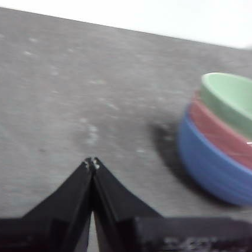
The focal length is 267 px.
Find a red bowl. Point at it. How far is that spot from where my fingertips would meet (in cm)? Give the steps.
Where the fingertips would meet: pixel (91, 166), depth ≈ 13.3 cm
Red bowl: pixel (229, 139), depth ≈ 25.2 cm
Ahead = object depth − fingertip depth = 25.2 − 13.3 = 11.9 cm
Right of the fingertips ≈ 12.8 cm
Down from the fingertips ≈ -0.2 cm
Straight-line distance = √(ahead² + right² + down²) = √(11.9² + 12.8² + (-0.2)²) = 17.5 cm
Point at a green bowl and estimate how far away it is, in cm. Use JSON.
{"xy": [244, 101], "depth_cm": 35.4}
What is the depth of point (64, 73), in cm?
48.6
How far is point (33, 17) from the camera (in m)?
0.710
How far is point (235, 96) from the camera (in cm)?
35.2
